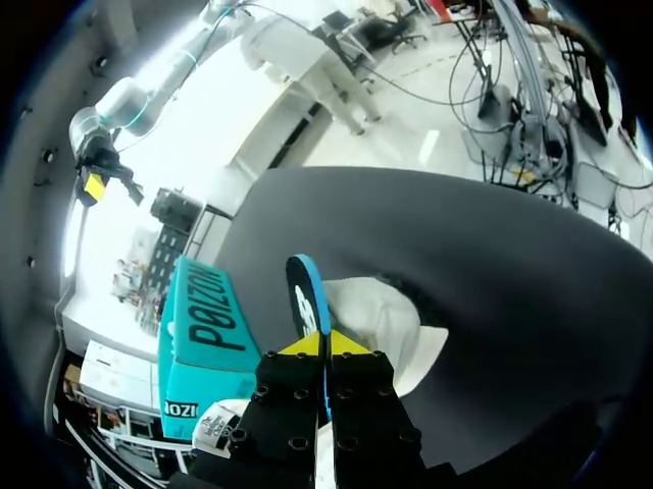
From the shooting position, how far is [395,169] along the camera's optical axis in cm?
29.1

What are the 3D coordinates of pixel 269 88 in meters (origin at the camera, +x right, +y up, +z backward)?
(-0.847, 2.416, -2.467)

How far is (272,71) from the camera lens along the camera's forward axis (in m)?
2.373

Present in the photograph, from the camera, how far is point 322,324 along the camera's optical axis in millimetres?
113

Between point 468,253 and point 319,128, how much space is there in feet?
9.516

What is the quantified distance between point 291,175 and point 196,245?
2.777 metres

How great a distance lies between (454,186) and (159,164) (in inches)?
123.35

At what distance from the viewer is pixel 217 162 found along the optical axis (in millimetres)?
2472

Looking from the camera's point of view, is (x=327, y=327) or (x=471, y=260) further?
(x=471, y=260)

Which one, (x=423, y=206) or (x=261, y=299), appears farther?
(x=261, y=299)

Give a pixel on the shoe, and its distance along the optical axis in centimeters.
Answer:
[383,316], 12.1 centimeters

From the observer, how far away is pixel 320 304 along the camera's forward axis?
0.382ft

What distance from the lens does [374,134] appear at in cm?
168.7

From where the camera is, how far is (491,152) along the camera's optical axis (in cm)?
63.0

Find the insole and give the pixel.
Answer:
[306, 294]

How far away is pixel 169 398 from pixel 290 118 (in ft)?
11.507

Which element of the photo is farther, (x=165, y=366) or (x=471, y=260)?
(x=165, y=366)

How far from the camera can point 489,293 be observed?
0.148 metres

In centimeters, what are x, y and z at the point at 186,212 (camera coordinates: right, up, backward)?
(-164.8, 44.0, -211.8)
